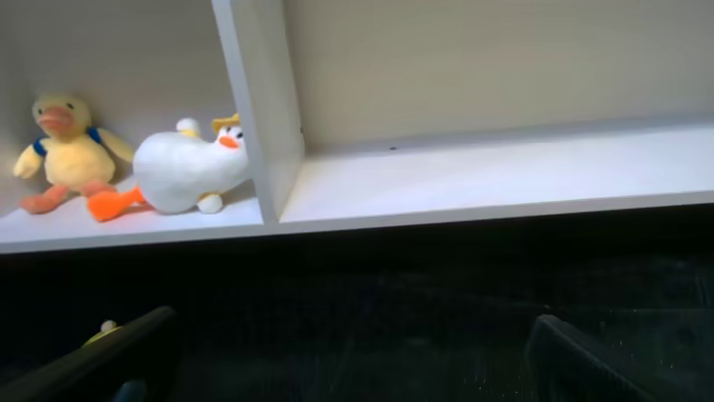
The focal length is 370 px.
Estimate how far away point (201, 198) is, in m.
0.343
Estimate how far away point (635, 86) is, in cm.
44.9
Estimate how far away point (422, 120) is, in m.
0.469
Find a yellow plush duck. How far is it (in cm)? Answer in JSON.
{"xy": [59, 139], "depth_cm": 39.7}
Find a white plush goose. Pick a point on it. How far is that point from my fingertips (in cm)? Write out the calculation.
Where the fingertips would meet: pixel (356, 316), depth: about 9.9 cm
White plush goose: pixel (184, 171), depth: about 32.9 cm
Forward = object depth - fingertip depth = 32.9 - 9.9 = 23.0 cm
Right of the fingertips: about -15.4 cm
Down from the fingertips: about -6.0 cm
Straight-line distance = sqrt(forward^2 + right^2 + down^2) = sqrt(23.0^2 + (-15.4)^2 + (-6.0)^2) = 28.3 cm
